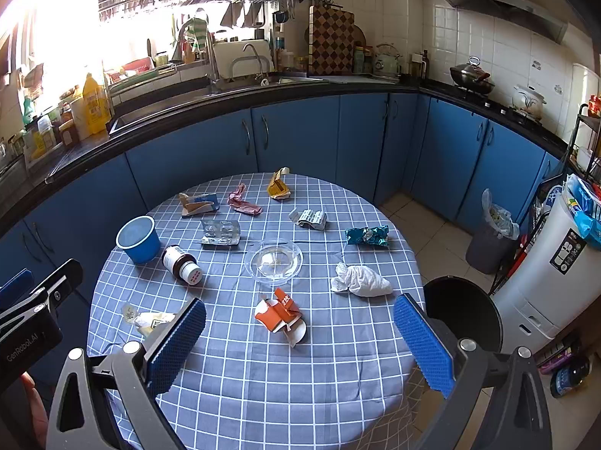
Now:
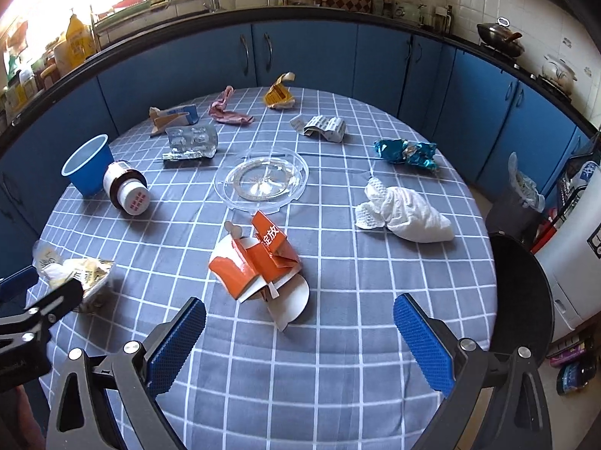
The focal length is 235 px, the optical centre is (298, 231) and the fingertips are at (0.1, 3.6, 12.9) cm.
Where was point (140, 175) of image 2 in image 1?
[193, 258]
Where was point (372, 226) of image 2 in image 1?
[340, 290]
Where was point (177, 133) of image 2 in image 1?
[209, 223]
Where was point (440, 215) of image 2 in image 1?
[382, 279]
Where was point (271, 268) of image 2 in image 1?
[286, 316]
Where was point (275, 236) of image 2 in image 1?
[288, 300]
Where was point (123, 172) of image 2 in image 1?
[181, 256]
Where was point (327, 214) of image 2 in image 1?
[315, 283]
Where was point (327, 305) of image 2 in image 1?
[316, 333]
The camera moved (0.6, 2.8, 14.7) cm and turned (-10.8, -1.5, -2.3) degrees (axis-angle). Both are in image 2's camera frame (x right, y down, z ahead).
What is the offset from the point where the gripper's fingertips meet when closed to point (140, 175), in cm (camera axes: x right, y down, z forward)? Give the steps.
In image 1: (193, 258)
Lens distortion: too large to triangulate
Depth by eye ≈ 19.4 cm
Right of the camera ≈ -16.1 cm
Down from the camera ≈ -5.7 cm
Offset = (right, down, depth) - fingertips = (-16.1, -5.7, 19.4) - (0.1, 3.6, 12.9) = (-16.2, -9.3, 6.5) cm
Between the fingers? no
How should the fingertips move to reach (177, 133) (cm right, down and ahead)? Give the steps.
In image 1: (209, 223)
Lens distortion: too large to triangulate
Depth by eye ≈ 25.1 cm
Right of the camera ≈ -15.5 cm
Down from the camera ≈ -12.4 cm
Offset = (right, down, depth) - fingertips = (-15.5, -12.4, 25.1) - (0.1, 3.6, 12.9) = (-15.6, -16.0, 12.2) cm
Between the fingers? no
